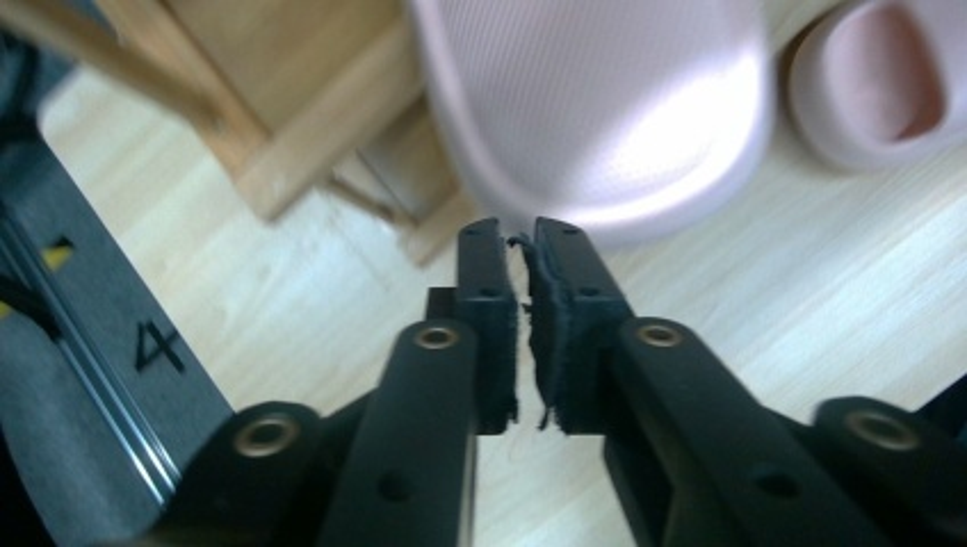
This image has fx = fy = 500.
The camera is 348 mm above the table.
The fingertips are 242 mm off the table.
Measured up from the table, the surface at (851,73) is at 25 mm.
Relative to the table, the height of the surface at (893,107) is 27 mm.
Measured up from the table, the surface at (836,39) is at 32 mm.
